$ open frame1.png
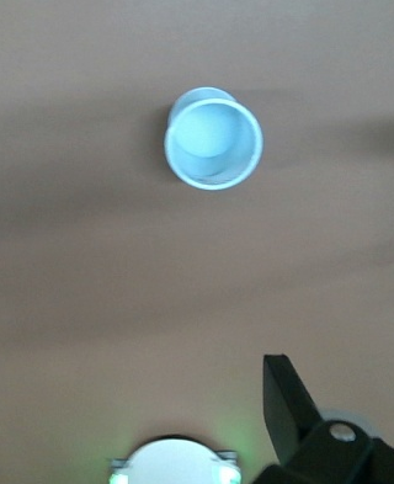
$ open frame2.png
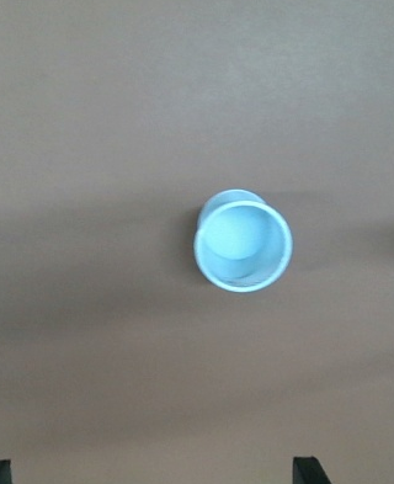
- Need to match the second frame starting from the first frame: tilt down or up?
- up
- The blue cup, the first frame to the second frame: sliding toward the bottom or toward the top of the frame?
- toward the bottom
